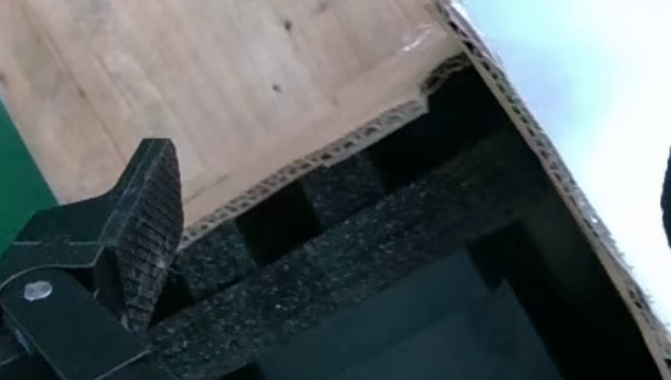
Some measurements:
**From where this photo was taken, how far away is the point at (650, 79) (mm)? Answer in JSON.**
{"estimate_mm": 400}

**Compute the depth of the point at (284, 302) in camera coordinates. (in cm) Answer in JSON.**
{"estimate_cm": 39.5}

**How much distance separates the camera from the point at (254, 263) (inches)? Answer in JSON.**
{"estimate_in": 15.7}

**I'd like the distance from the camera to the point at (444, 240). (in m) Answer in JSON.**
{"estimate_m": 0.380}

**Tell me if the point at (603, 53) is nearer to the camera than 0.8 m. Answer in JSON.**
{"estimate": true}

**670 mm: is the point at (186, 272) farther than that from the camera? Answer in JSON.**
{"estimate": false}

